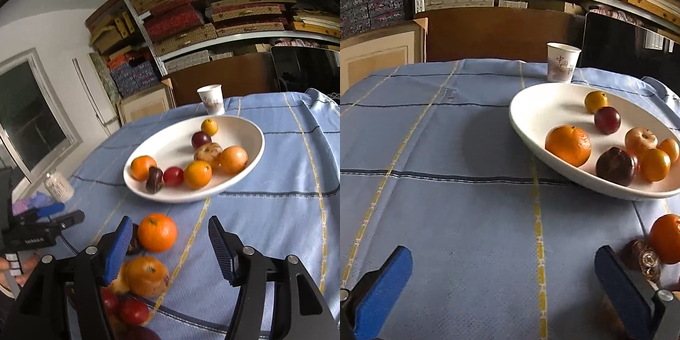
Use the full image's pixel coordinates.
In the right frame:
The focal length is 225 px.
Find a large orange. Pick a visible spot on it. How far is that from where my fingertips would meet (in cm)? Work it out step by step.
Where the fingertips would meet: at (502, 245), depth ≈ 13.1 cm
Large orange: at (567, 145), depth ≈ 20.0 cm
Forward = object depth - fingertip depth = 20.0 - 13.1 = 6.9 cm
Right of the fingertips ≈ 6.0 cm
Down from the fingertips ≈ -7.3 cm
Straight-line distance = √(forward² + right² + down²) = √(6.9² + 6.0² + (-7.3)²) = 11.7 cm
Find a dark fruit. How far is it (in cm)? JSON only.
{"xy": [614, 166], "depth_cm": 19.3}
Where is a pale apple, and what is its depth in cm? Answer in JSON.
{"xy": [640, 139], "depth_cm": 23.3}
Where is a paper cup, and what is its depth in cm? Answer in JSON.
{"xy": [563, 62], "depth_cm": 39.4}
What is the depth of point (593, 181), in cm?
18.0
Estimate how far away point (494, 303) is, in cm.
14.2
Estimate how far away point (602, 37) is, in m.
0.935
